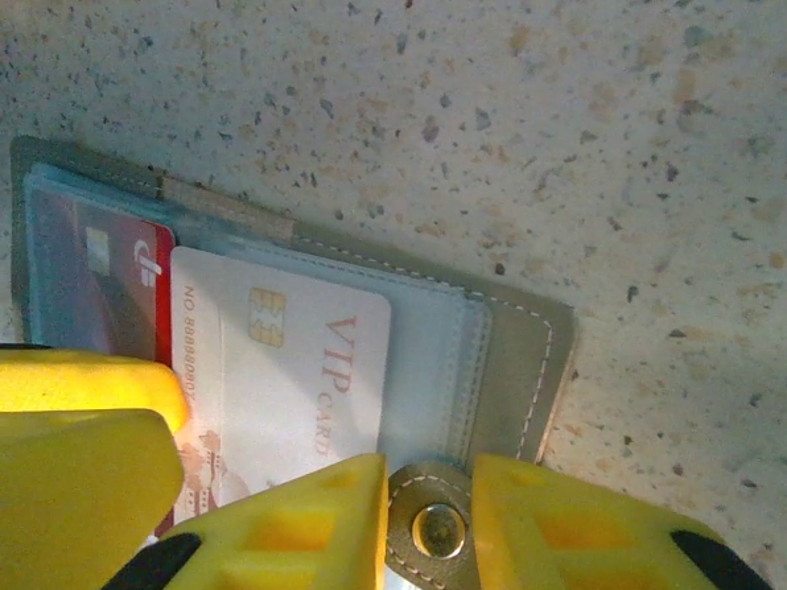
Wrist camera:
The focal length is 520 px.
Operator check: the white card located at (297, 362) left or right of TCP?
=> Hmm, left.
How far ahead of your fingertips is the flat grey stitched card holder located at (522, 349), counting only the way the gripper faces in cm?
=> 0.8cm from the fingertips.
In 3D, how far are the fingertips from the round metal snap located at (436, 531) in cm?
=> 1.1cm away.
